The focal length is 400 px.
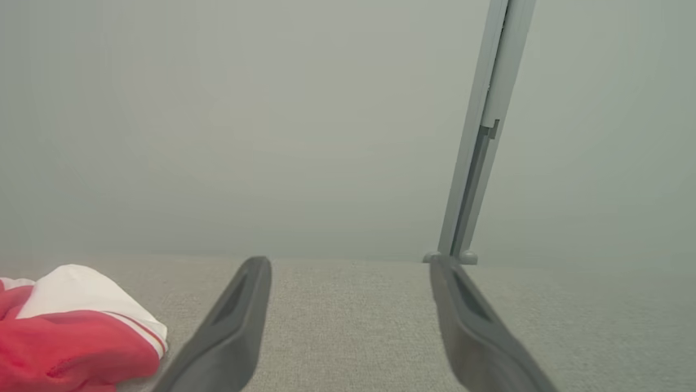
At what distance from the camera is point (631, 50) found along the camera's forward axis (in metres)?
0.680

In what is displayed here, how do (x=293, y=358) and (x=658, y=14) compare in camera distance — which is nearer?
(x=293, y=358)

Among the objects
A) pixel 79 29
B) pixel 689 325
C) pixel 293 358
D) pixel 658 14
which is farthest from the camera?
pixel 658 14

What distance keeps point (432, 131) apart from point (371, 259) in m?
0.267

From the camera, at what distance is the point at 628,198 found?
78.9 cm

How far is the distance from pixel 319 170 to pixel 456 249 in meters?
0.325

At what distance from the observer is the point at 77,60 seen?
1.961ft

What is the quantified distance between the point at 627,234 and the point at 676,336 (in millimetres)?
529

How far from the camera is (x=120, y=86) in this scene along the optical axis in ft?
2.033

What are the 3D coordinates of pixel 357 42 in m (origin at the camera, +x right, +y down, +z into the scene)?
(0.016, -0.235, 0.634)

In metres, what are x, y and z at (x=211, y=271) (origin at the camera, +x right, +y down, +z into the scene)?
(-0.146, 0.082, 0.434)

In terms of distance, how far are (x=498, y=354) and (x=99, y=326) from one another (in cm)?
25.1

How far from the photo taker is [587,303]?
0.418 metres

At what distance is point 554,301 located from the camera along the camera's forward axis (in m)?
0.415

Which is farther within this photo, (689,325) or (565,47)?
(565,47)

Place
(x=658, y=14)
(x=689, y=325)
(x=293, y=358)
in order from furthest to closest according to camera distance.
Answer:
(x=658, y=14) → (x=689, y=325) → (x=293, y=358)

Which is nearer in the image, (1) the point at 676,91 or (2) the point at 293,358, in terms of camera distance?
(2) the point at 293,358

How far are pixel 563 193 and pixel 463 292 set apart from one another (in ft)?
2.591

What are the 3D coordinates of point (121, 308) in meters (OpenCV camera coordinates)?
(-0.163, 0.081, 0.289)

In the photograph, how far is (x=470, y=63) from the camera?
664 mm

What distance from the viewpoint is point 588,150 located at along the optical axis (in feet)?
2.442

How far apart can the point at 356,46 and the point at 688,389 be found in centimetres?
57.0

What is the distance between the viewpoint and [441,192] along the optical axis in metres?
0.746
